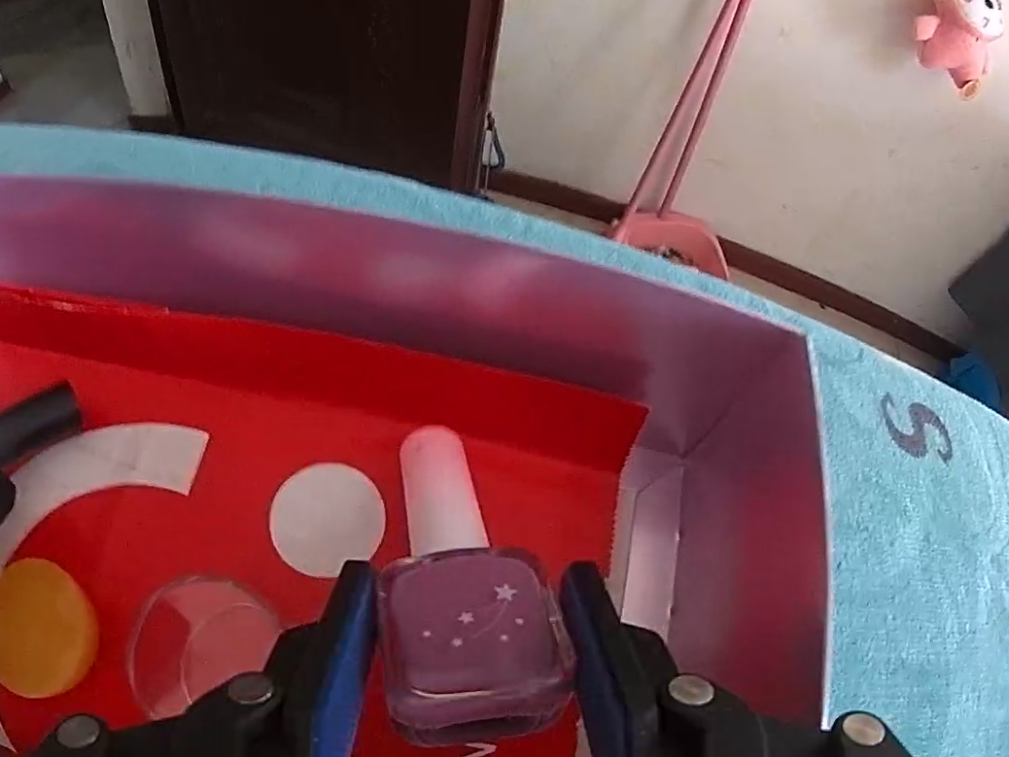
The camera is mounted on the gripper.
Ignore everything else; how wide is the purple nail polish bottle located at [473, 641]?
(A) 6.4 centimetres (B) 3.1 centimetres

B

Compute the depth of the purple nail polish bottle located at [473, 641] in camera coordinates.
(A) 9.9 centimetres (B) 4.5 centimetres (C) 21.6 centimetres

A

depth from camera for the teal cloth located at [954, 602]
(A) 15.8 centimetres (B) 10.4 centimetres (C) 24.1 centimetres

A

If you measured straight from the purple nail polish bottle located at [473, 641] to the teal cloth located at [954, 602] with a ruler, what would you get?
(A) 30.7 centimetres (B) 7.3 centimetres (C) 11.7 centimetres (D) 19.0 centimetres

D

